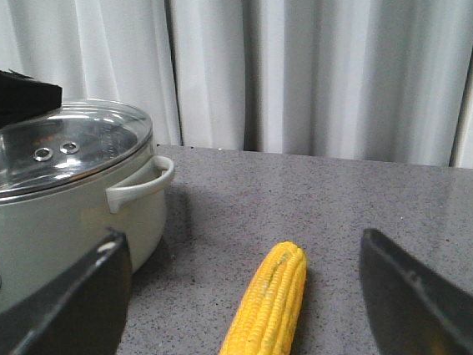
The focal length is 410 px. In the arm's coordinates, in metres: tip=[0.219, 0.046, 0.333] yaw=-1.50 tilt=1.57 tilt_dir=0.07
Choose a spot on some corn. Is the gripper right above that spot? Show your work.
Corn: pixel (263, 327)
Where the gripper would land: below the image
Offset right in the image ≈ 0.012 m
Offset up in the image ≈ 0.137 m
Image right, in the arm's axes = (cos(yaw), sin(yaw)) = (cos(-1.50), sin(-1.50)) = (0.071, -0.997)
Image up, in the arm's axes = (-sin(yaw), cos(yaw)) = (0.997, 0.071)
Move = offset right × image right + offset up × image up = 0.012 × (0.071, -0.997) + 0.137 × (0.997, 0.071) = (0.137, -0.002) m
Goal = tip + move = (0.219, 0.046) + (0.137, -0.002) = (0.356, 0.044) m
Distance to move = √(0.137² + (-0.002)²) = 0.137 m
Lined up (within 0.02 m)? 0.137 ≥ 0.02, so no
